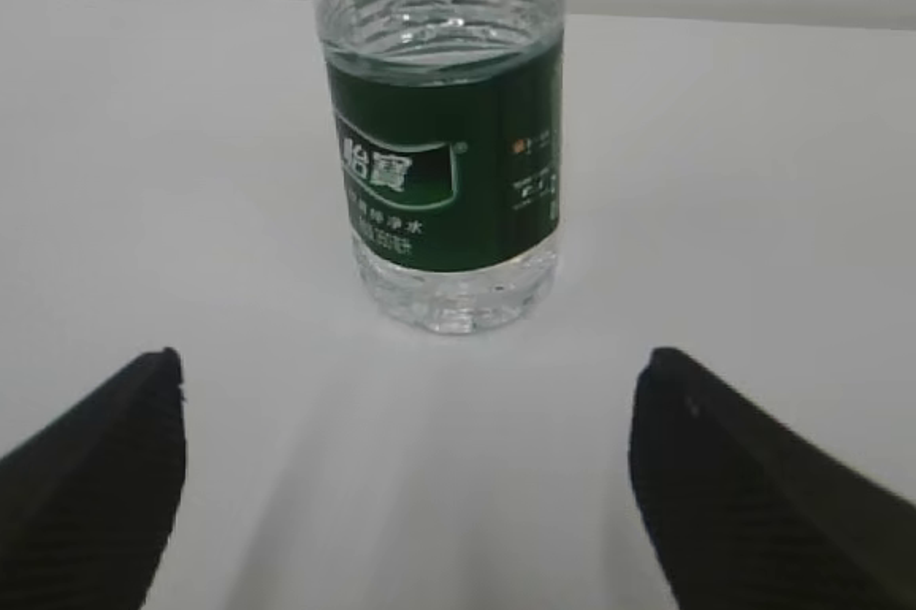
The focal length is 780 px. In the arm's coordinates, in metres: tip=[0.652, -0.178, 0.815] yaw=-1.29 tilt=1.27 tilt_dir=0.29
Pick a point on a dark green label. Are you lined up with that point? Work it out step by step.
Dark green label: pixel (452, 165)
Going straight down, the gripper lands at: (409, 570)
Gap right in the picture ≈ 0.012 m
Gap up in the picture ≈ 0.070 m
Picture right, in the arm's axes = (cos(yaw), sin(yaw)) = (cos(-1.29), sin(-1.29)) = (0.277, -0.961)
Picture up, in the arm's axes = (-sin(yaw), cos(yaw)) = (0.961, 0.277)
Move = gap right · picture right + gap up · picture up = 0.012 · (0.277, -0.961) + 0.070 · (0.961, 0.277) = (0.071, 0.008) m
Target = tip + move = (0.652, -0.178) + (0.071, 0.008) = (0.723, -0.170) m
Distance to move = √(0.071² + 0.008²) = 0.071 m
Lined up (within 0.02 m)? 0.071 ≥ 0.02, so no
